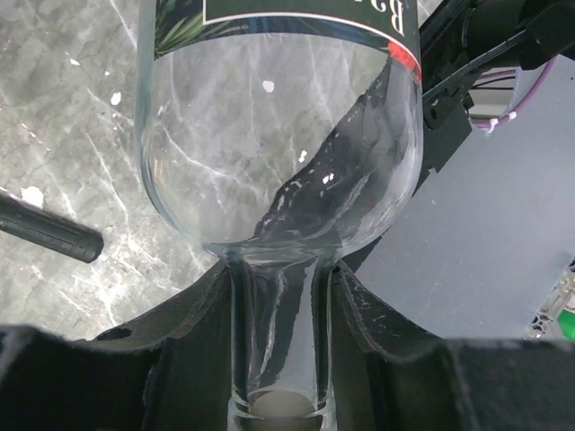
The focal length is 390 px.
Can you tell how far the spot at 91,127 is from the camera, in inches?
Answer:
Around 9.7 in
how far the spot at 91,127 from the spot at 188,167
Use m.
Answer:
Around 0.183 m
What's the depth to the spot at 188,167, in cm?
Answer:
Around 9.8 cm
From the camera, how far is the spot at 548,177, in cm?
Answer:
Around 52.2 cm
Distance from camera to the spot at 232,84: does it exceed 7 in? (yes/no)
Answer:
No
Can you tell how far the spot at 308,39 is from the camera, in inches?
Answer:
Around 3.5 in
